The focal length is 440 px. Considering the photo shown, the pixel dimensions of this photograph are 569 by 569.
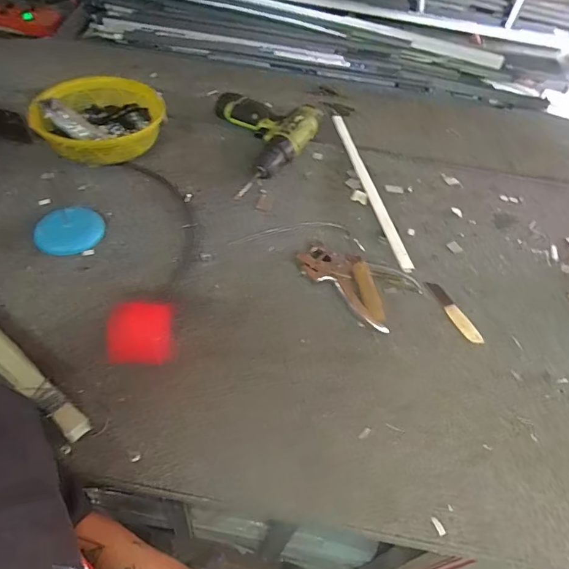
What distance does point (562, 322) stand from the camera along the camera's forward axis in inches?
22.38

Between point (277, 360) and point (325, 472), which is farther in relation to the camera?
point (277, 360)

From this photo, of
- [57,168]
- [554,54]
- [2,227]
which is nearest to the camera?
[2,227]

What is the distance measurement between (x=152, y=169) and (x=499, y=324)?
541 millimetres

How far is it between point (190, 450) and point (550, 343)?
447 millimetres

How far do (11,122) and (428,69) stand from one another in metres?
1.394

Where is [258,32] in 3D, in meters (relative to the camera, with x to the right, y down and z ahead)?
(-0.084, -0.812, 1.423)

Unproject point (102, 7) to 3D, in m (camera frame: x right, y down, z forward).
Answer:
(-0.550, -0.835, 1.331)

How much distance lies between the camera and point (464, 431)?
0.469 meters

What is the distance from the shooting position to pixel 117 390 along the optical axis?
45.2cm

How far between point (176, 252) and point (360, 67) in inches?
48.25

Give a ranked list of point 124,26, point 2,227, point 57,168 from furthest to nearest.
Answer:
point 124,26, point 57,168, point 2,227

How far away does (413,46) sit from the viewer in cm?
157.3

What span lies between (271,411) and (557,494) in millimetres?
293

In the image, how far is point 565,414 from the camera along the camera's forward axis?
0.487m

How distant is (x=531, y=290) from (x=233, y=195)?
1.443ft

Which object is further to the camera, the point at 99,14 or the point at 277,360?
the point at 99,14

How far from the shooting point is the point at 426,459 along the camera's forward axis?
445 millimetres

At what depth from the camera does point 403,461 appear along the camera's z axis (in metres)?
0.440

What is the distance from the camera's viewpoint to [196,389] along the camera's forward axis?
467 mm

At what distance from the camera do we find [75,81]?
67.6 centimetres

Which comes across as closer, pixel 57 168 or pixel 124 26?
pixel 57 168

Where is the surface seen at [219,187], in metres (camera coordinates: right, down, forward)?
(-0.099, -0.148, 0.672)
